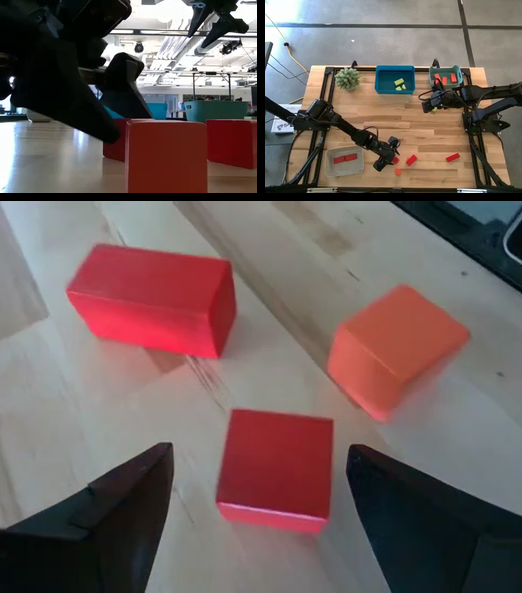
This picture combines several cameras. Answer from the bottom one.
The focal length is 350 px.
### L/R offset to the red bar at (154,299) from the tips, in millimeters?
Best guess: 40 millimeters left.

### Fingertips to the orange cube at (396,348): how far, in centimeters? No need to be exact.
About 5 centimeters from the orange cube at (396,348).

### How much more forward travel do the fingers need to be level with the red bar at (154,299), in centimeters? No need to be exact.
4 centimeters more.

